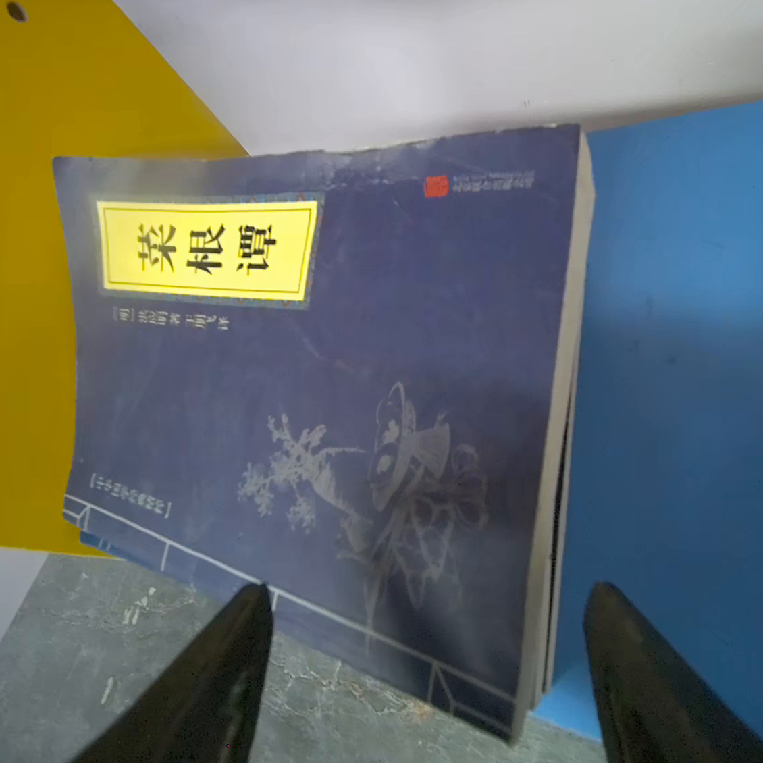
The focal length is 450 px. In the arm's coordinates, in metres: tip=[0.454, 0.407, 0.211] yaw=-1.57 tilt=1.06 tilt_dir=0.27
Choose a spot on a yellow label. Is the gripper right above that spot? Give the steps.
Yellow label: pixel (205, 250)
Spot straight below the gripper: (442, 611)
Gap right in the image ≈ -0.076 m
Gap up in the image ≈ 0.107 m
Image right, in the arm's axes = (cos(yaw), sin(yaw)) = (cos(-1.57), sin(-1.57)) = (0.001, -1.000)
Image up, in the arm's axes = (-sin(yaw), cos(yaw)) = (1.000, 0.001)
Move = gap right × image right + gap up × image up = -0.076 × (0.001, -1.000) + 0.107 × (1.000, 0.001) = (0.107, 0.076) m
New position = tip + move = (0.454, 0.407) + (0.107, 0.076) = (0.561, 0.483) m
Distance to move = √(0.107² + 0.076²) = 0.131 m
Lined up (within 0.02 m)? 0.131 ≥ 0.02, so no
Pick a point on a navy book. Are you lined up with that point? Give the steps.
Navy book: pixel (327, 312)
Spot straight below the gripper: (442, 611)
Gap right in the image ≈ -0.028 m
Gap up in the image ≈ 0.075 m
Image right, in the arm's axes = (cos(yaw), sin(yaw)) = (cos(-1.57), sin(-1.57)) = (0.001, -1.000)
Image up, in the arm's axes = (-sin(yaw), cos(yaw)) = (1.000, 0.001)
Move = gap right × image right + gap up × image up = -0.028 × (0.001, -1.000) + 0.075 × (1.000, 0.001) = (0.075, 0.028) m
New position = tip + move = (0.454, 0.407) + (0.075, 0.028) = (0.529, 0.435) m
Distance to move = √(0.075² + 0.028²) = 0.080 m
Lined up (within 0.02 m)? 0.080 ≥ 0.02, so no
